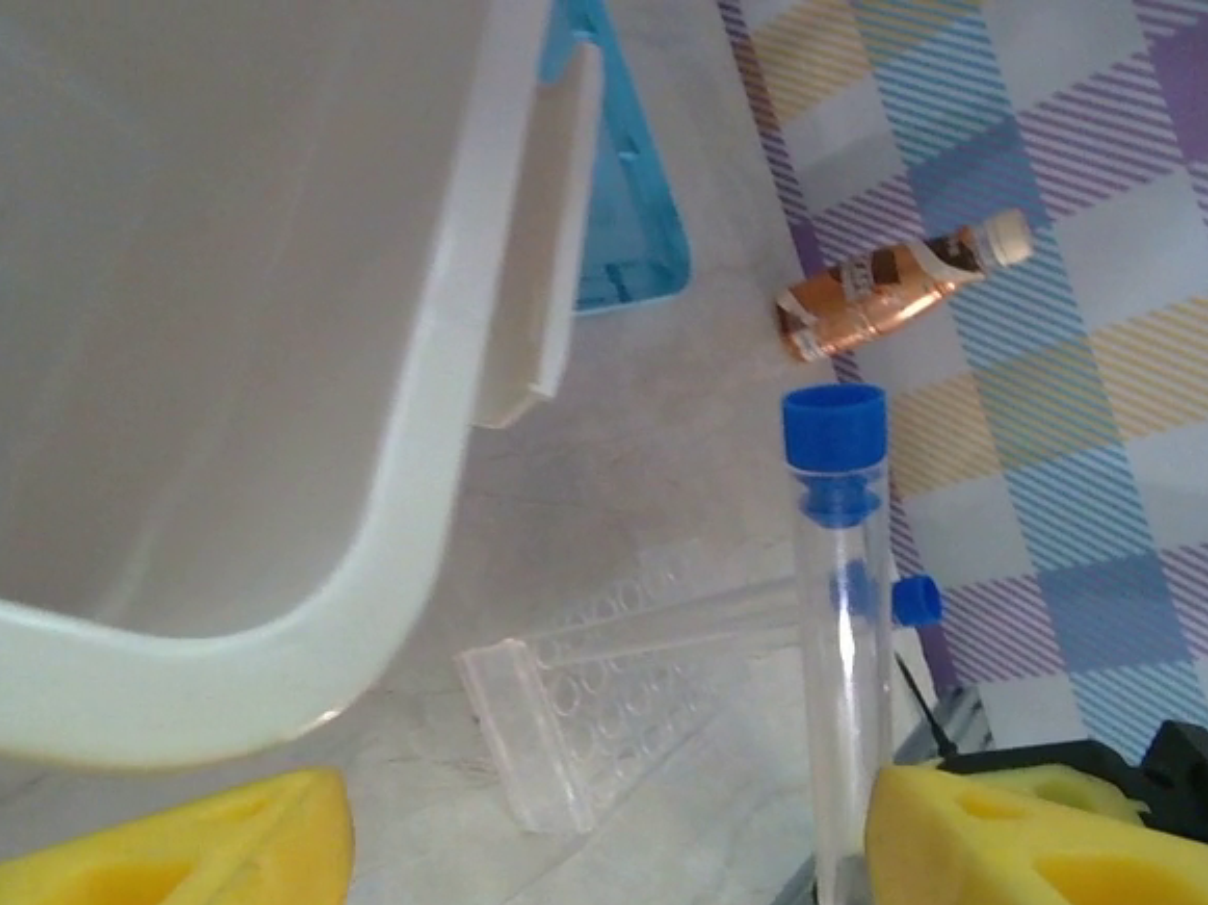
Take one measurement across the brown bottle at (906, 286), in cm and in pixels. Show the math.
Actual size ≈ 4.7 cm
Opposite edges: (889, 248), (918, 313)
Size in the image = √((918 - 889)² + (313 - 248)²) = 71 px
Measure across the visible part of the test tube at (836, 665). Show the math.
Actual size ≈ 1.4 cm
Opposite edges: (803, 667), (890, 664)
Size in the image = √((890 - 803)² + (667 - 664)²) = 87 px
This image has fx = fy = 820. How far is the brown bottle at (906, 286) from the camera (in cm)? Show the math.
Depth = focal length × actual size / size in the image = 820 × 4.7 / 71 = 54.3 cm
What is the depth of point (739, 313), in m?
0.554
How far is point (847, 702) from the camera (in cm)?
13.9
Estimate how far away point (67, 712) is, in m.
0.072
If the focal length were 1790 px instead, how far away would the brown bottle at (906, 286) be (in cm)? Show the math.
Depth = focal length × actual size / size in the image = 1790 × 4.7 / 71 = 118.5 cm
